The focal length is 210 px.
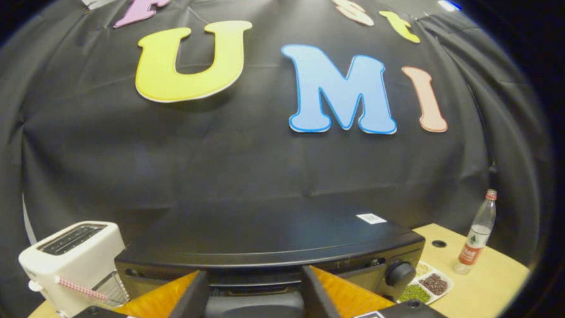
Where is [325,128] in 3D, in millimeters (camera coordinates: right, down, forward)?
(116, -93, 536)

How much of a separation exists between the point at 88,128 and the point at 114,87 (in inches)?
5.98

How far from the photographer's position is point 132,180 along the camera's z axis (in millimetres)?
410

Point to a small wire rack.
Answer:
[111, 289]

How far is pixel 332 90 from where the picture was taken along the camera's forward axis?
0.55 metres

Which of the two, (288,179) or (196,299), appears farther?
(288,179)

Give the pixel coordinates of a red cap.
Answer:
(491, 195)

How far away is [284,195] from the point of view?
500mm

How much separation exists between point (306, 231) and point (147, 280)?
0.623ft

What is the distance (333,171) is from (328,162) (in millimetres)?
30

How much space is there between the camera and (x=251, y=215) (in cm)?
29.3

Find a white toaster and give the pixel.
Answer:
[74,262]

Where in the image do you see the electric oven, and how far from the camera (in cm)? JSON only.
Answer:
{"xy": [273, 256], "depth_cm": 16.6}

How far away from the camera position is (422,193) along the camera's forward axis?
0.61 metres

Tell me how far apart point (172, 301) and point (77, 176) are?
0.58 meters

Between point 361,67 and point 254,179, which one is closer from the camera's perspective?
point 254,179

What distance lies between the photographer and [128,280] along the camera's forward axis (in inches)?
4.95

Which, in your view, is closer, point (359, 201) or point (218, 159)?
point (218, 159)

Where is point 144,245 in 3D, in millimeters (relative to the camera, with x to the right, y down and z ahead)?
(-147, 104, 163)

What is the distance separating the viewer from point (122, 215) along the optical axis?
398mm

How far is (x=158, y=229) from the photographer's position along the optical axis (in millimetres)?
213

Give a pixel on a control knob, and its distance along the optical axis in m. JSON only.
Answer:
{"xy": [400, 273], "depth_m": 0.167}
